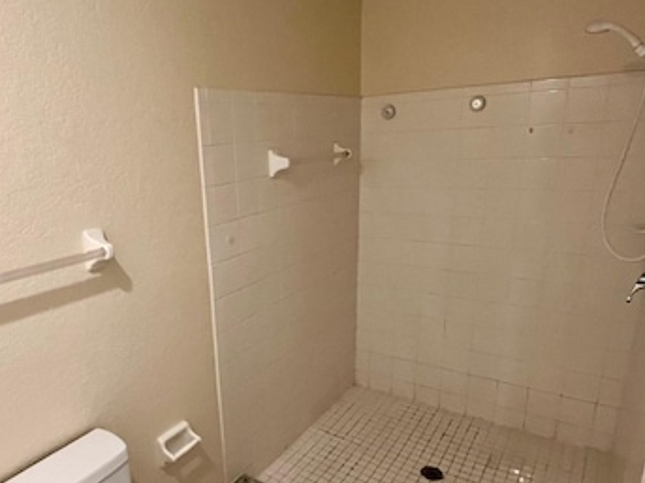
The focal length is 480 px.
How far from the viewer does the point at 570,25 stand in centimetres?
210

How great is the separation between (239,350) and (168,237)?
60cm

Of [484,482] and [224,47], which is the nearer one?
[224,47]

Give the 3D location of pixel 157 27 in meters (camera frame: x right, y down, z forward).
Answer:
(-0.49, -0.61, 1.39)

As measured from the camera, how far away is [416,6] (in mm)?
2317

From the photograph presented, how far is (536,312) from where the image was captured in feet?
7.65

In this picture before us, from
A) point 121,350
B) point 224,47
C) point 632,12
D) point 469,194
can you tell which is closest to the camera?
point 121,350

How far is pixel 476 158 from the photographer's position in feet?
7.68

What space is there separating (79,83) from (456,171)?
5.62ft

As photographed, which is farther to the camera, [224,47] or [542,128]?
[542,128]

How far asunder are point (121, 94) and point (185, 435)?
3.72 feet

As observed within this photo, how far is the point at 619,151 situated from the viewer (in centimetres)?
209

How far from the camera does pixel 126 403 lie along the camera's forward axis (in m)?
1.38

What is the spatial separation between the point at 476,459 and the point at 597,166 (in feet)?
4.35

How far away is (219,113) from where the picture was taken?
5.34 feet

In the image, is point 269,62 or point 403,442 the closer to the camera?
point 269,62

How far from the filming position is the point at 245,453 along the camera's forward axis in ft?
6.37

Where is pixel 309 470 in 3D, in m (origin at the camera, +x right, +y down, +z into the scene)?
(-0.07, 1.02, 2.08)

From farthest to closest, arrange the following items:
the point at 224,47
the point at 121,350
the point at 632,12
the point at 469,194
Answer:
the point at 469,194, the point at 632,12, the point at 224,47, the point at 121,350

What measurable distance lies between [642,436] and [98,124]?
5.26 ft

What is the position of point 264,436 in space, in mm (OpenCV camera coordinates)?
(-270, 868, 2054)

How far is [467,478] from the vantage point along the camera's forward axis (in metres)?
2.09

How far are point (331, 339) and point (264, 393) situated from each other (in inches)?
23.4
